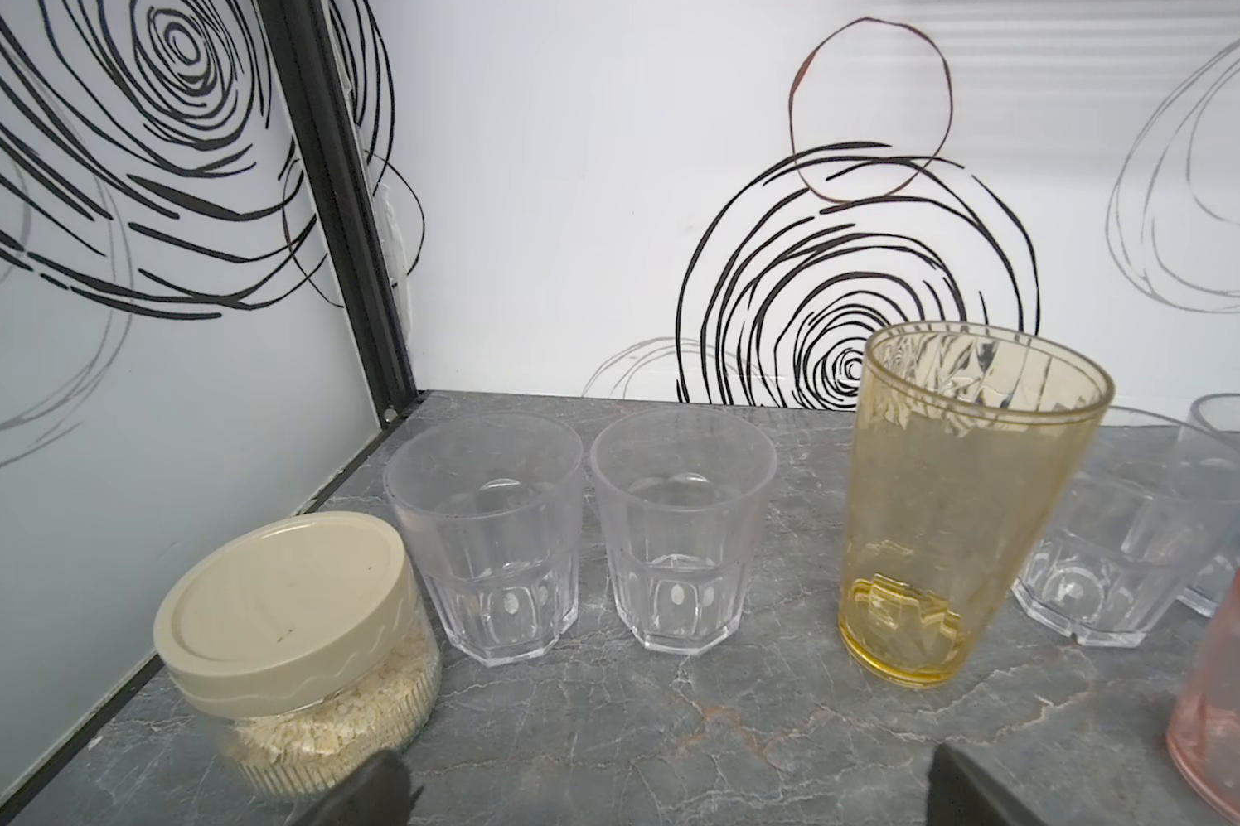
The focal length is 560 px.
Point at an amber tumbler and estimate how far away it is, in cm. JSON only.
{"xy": [920, 508], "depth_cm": 20.9}
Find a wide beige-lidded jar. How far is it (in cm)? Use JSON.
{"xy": [296, 643], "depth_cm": 18.5}
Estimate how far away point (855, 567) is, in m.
0.25
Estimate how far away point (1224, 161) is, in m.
0.42
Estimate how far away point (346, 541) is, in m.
0.23
